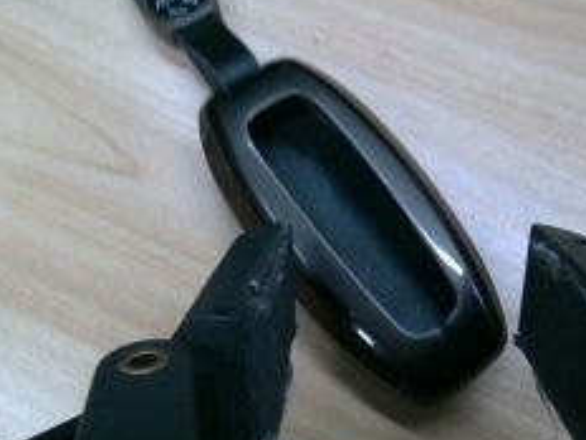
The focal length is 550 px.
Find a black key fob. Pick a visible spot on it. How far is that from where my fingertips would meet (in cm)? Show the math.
Where the fingertips would meet: pixel (408, 279), depth ≈ 11.2 cm
Black key fob: pixel (311, 168), depth ≈ 12.7 cm
Forward = object depth − fingertip depth = 12.7 − 11.2 = 1.5 cm
Right of the fingertips ≈ -2.1 cm
Down from the fingertips ≈ -2.5 cm
Straight-line distance = √(forward² + right² + down²) = √(1.5² + (-2.1)² + (-2.5)²) = 3.6 cm
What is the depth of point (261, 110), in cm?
12.7
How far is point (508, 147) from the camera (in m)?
0.145
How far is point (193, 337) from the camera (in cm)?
7.1
